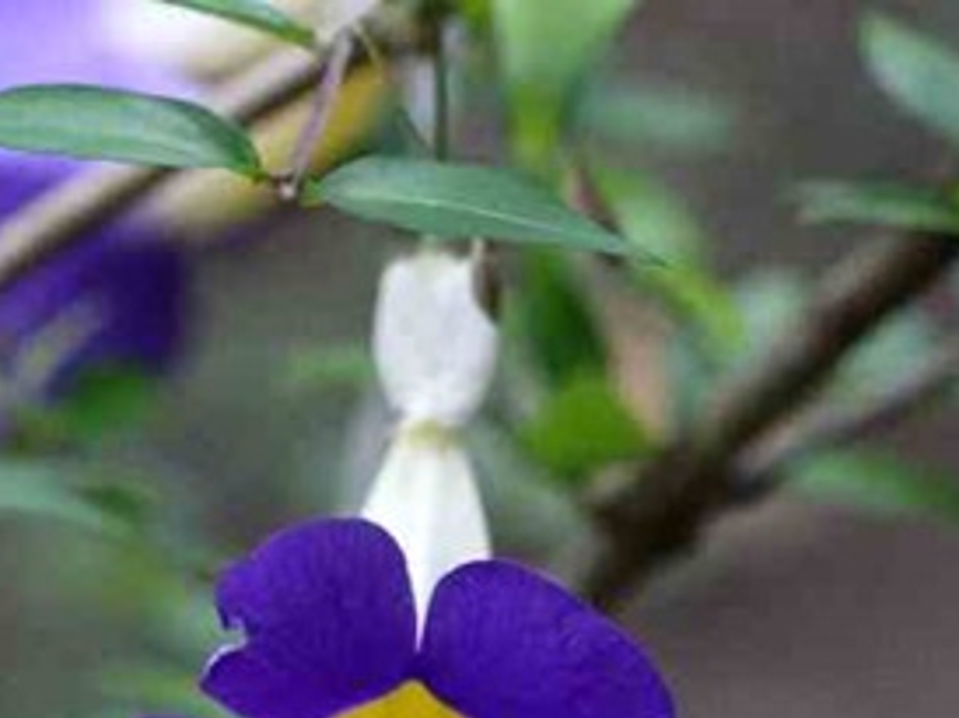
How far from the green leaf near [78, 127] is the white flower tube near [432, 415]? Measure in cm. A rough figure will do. I'd say 5 cm.
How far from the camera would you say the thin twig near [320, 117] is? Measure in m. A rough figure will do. Looks like 0.34 m.
